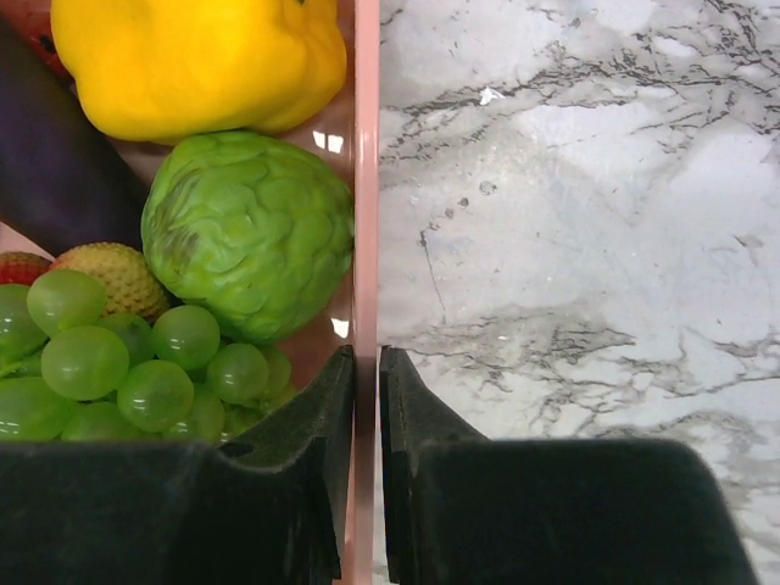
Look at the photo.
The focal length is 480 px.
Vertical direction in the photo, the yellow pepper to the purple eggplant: down.
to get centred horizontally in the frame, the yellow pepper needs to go right.
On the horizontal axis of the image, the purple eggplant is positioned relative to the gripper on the left.
